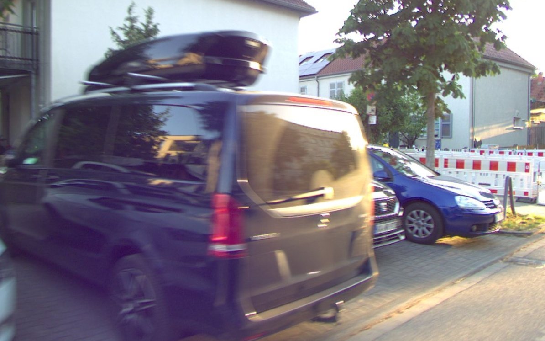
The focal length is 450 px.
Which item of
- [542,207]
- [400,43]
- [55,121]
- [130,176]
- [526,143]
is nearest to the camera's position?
[130,176]

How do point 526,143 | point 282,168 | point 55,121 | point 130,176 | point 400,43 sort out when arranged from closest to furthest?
point 282,168
point 130,176
point 55,121
point 400,43
point 526,143

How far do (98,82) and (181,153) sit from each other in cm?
191

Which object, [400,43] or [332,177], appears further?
[400,43]

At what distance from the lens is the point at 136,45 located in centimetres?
414

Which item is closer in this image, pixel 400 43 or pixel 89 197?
pixel 89 197

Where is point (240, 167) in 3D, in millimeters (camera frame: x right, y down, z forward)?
(-199, -17, 2721)

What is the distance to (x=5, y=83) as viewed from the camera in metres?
13.5

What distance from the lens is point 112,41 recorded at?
11494mm

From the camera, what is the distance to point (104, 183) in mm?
3445

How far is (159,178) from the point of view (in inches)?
119

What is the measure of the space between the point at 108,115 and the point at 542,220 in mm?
8728

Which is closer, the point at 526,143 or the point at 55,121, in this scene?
the point at 55,121

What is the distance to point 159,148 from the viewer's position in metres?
3.07

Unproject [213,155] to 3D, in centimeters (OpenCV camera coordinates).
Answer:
(-36, -9, 277)

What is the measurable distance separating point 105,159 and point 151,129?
2.02 feet

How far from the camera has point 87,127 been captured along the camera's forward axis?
3.86 metres

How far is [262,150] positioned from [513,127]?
31727 mm

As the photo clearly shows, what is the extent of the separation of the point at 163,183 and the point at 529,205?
11156mm

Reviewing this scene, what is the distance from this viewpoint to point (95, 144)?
3578mm

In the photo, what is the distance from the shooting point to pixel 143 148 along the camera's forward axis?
3.27 meters

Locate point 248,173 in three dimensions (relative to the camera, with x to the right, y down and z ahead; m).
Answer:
(-0.15, 0.01, 2.77)

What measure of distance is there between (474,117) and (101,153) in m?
26.8
